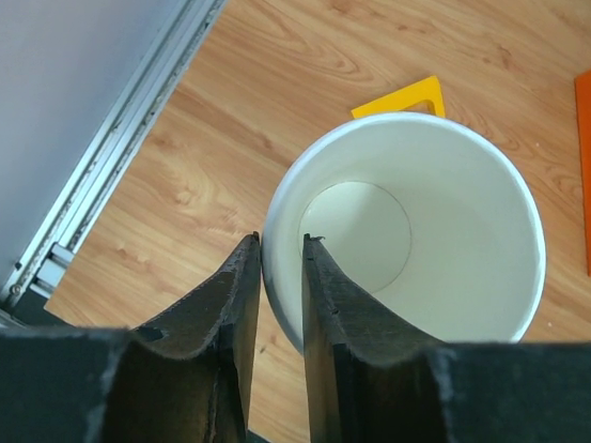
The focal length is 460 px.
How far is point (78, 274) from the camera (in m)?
0.47
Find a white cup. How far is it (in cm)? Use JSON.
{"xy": [410, 194], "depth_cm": 21.9}
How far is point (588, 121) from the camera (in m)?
0.46
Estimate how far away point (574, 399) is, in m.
0.03
